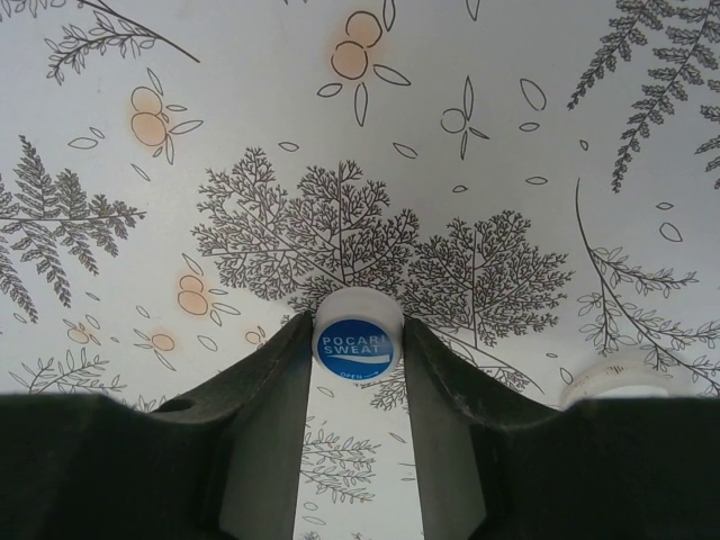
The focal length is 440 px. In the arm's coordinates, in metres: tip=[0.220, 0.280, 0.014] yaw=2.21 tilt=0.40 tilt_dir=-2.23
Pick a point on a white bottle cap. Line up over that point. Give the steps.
White bottle cap: pixel (356, 347)
Where the gripper would land: (357, 325)
Error right in the image ≈ 0.001 m
Error up in the image ≈ 0.001 m
Image right, in the arm's axes = (cos(yaw), sin(yaw)) = (cos(2.21), sin(2.21)) = (-0.597, 0.803)
Image up, in the arm's axes = (-sin(yaw), cos(yaw)) = (-0.803, -0.597)
Move = error right * image right + error up * image up = 0.001 * (-0.597, 0.803) + 0.001 * (-0.803, -0.597) = (-0.001, 0.000) m
Target = tip + move = (0.220, 0.280) + (-0.001, 0.000) = (0.219, 0.280) m
Distance to move = sqrt((-0.001)^2 + 0.000^2) = 0.001 m
Lined up to begin with (within 0.02 m)? 0.001 < 0.02, so yes
